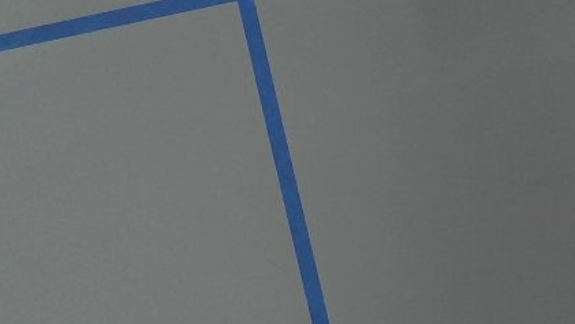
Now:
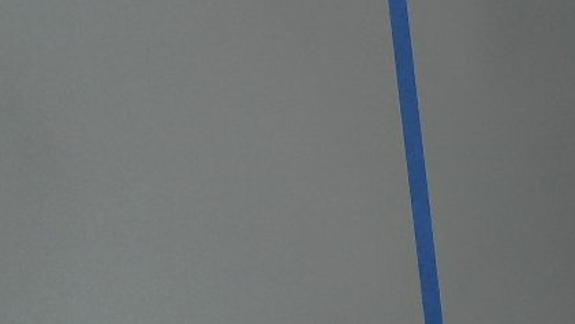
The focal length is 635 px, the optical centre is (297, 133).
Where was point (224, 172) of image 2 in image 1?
[121, 278]
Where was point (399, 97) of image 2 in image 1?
[280, 186]
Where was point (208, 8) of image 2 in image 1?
[90, 122]
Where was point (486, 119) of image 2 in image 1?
[362, 197]
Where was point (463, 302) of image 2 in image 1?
out of view
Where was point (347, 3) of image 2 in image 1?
[222, 104]
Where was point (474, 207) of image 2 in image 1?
[362, 280]
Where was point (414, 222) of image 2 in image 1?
[308, 301]
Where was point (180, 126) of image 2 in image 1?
[73, 238]
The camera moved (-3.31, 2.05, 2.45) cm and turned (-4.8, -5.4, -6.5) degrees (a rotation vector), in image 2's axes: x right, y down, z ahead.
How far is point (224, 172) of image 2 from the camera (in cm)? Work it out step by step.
Same point in image 1: (121, 278)
Lens distortion: small
Corrected for the turn = (121, 278) rotated by (4.8, 5.4, 6.5) degrees = (174, 204)
Disparity in x = 174 − 224 = -50 px
Pixels from centre = 174 − 297 = -123 px
Depth = (focal length × move right − pixels from centre × move ahead) / disparity = (635 × (-3.31) − (-123) × 2.45) / (-50) = (-2101.85 − (-301.35)) / (-50) = -1800.5 / (-50) = 36.0 cm
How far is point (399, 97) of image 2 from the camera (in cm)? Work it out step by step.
Same point in image 1: (280, 186)
Lens distortion: small
Corrected for the turn = (280, 186) rotated by (4.8, 5.4, 6.5) degrees = (337, 134)
Disparity in x = 337 − 399 = -62 px
Pixels from centre = 337 − 297 = 40 px
Depth = (focal length × move right − pixels from centre × move ahead) / disparity = (635 × (-3.31) − 40 × 2.45) / (-62) = (-2101.85 − 98) / (-62) = -2199.85 / (-62) = 35.5 cm
